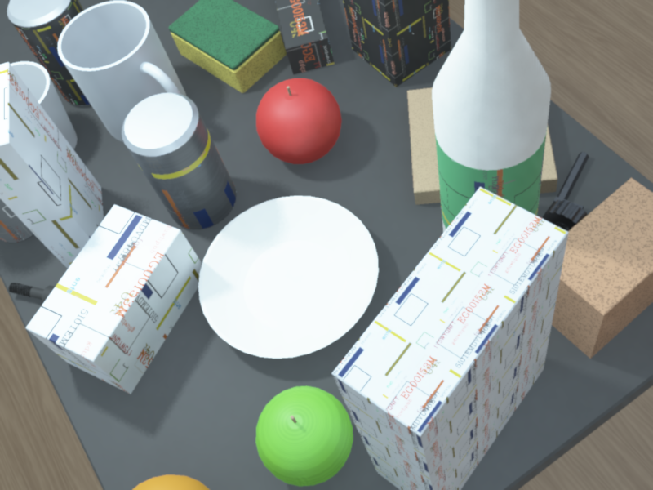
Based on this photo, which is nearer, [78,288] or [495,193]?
[495,193]

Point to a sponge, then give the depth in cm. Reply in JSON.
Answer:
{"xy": [228, 42], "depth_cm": 77.7}

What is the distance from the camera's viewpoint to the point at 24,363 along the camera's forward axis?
1649 mm

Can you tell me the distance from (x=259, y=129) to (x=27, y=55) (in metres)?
0.357

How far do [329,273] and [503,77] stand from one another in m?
0.260

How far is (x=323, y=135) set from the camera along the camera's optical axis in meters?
0.685

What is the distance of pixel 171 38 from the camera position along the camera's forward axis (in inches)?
33.63

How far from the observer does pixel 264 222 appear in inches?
27.00

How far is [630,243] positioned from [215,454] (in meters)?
0.351

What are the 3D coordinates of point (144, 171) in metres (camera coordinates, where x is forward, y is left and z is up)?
(0.647, 0.154, 0.062)

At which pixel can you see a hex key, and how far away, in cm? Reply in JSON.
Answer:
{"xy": [572, 178], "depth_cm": 66.3}

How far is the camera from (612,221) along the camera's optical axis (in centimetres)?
55.6

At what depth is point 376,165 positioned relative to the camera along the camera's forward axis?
2.350 ft

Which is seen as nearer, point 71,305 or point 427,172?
point 71,305

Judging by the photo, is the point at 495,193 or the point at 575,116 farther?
the point at 575,116

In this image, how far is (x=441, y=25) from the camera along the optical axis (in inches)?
29.04

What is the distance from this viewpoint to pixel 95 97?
72.8 centimetres

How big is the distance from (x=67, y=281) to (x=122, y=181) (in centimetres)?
16.9

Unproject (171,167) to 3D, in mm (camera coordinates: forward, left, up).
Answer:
(627, 127, 64)
